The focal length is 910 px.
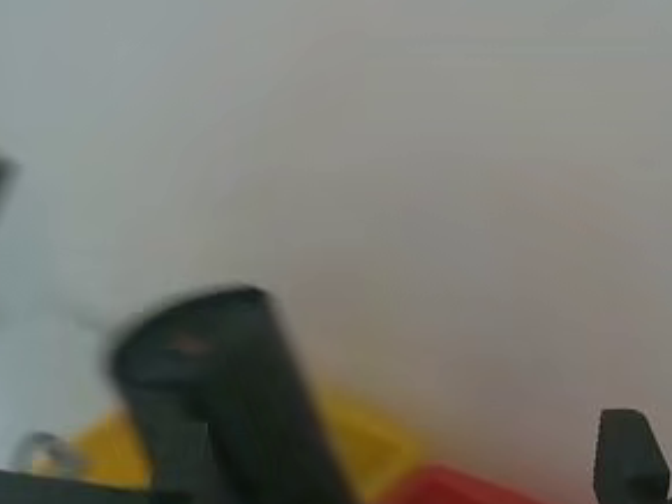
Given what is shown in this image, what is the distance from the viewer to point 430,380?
1.593 ft

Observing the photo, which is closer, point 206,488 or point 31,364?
point 206,488

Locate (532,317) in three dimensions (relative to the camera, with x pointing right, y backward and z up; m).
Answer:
(0.090, -0.415, -0.030)

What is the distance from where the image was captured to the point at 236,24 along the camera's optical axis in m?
0.48

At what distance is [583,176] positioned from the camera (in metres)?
0.36

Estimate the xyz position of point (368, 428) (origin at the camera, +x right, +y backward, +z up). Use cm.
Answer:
(1.8, -48.7, -9.5)

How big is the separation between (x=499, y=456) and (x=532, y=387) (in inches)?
2.19

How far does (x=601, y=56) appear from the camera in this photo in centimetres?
33.5

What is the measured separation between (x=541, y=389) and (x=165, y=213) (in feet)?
0.96

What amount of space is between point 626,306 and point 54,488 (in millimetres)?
231

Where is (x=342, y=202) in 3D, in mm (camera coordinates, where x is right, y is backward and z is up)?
(4, -479, 26)

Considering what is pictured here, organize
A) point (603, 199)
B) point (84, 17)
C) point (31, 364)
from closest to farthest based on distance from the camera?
point (603, 199) < point (84, 17) < point (31, 364)

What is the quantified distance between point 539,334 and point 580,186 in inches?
3.25

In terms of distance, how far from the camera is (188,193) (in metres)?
0.58

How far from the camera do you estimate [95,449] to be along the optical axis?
0.53 m

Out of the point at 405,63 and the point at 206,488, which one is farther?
the point at 405,63

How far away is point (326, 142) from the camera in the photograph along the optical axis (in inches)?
18.40

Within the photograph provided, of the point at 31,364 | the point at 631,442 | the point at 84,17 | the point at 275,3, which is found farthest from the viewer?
the point at 31,364

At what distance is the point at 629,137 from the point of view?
338 millimetres

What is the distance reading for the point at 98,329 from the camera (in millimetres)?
753

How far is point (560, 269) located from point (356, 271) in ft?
0.44

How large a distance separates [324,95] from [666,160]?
183 mm

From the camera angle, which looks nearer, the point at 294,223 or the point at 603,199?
the point at 603,199
